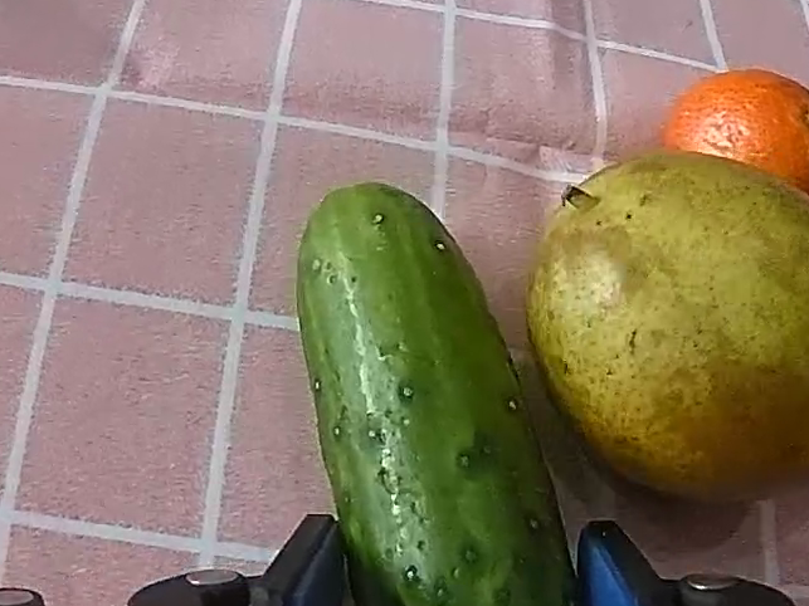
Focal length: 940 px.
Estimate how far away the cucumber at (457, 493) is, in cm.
14.2
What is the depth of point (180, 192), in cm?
19.5
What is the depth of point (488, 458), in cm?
13.9
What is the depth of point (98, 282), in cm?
18.2
